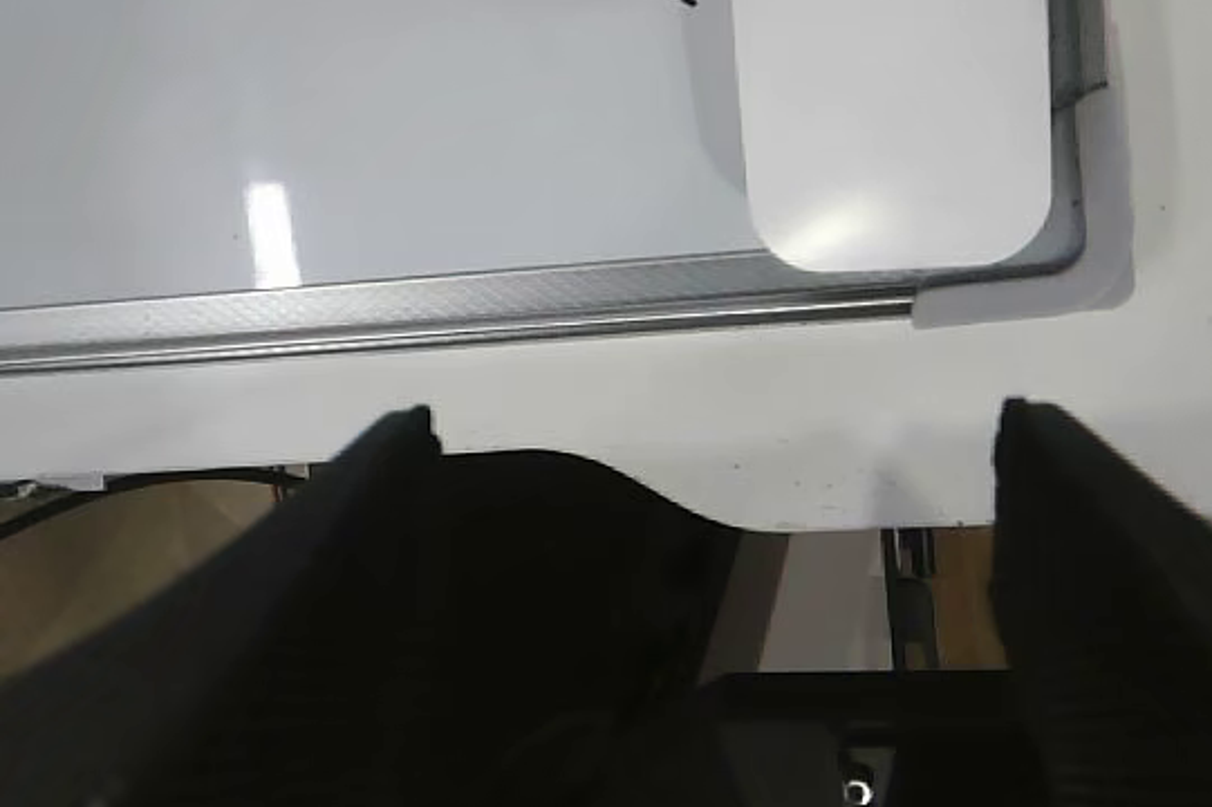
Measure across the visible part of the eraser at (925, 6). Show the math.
Physical span ~ 6.1 cm
Opposite edges: (730, 13), (1046, 3)
Span in the image = sqrt((1046 - 730)**2 + (13 - 3)**2) = 316 px
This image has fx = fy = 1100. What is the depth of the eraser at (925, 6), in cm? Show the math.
Distance from the camera = focal length * physical span / span in the image = 1100 * 6.1 / 316 = 21.2 cm
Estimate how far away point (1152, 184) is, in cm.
24.7
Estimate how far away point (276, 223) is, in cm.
28.0
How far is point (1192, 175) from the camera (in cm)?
24.6
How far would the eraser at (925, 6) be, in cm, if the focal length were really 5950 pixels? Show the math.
Distance from the camera = focal length * physical span / span in the image = 5950 * 6.1 / 316 = 114.9 cm
